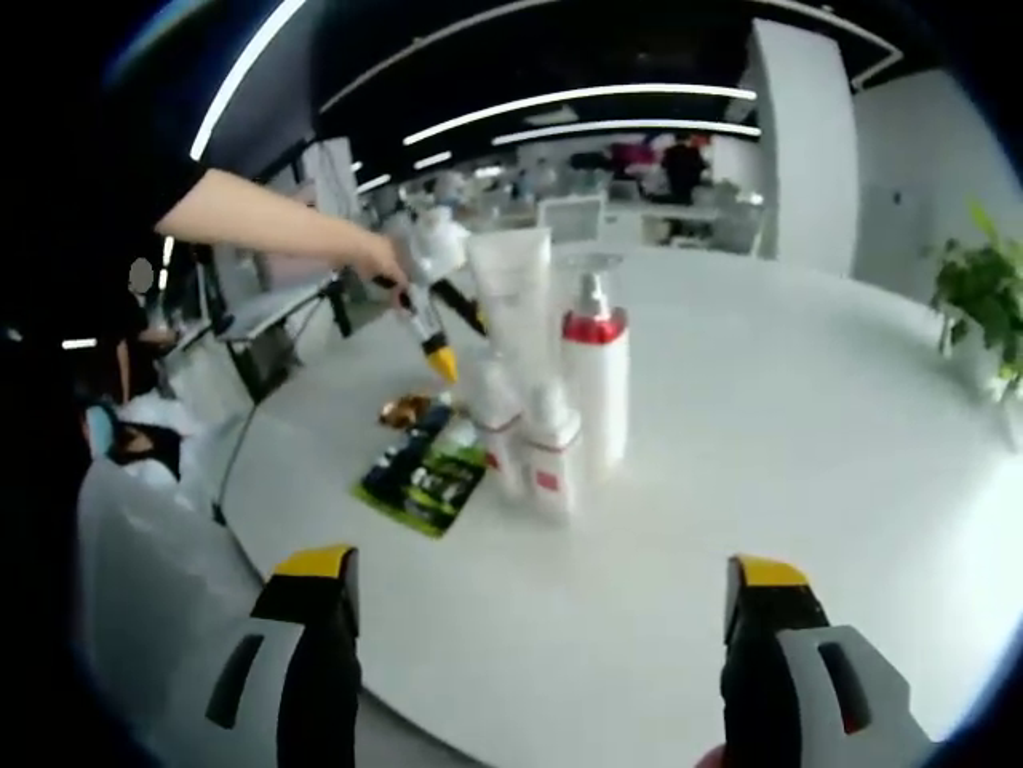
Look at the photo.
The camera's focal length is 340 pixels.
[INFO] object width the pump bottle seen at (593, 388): 1.7 inches
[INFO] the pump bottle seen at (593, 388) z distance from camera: 8.6 inches
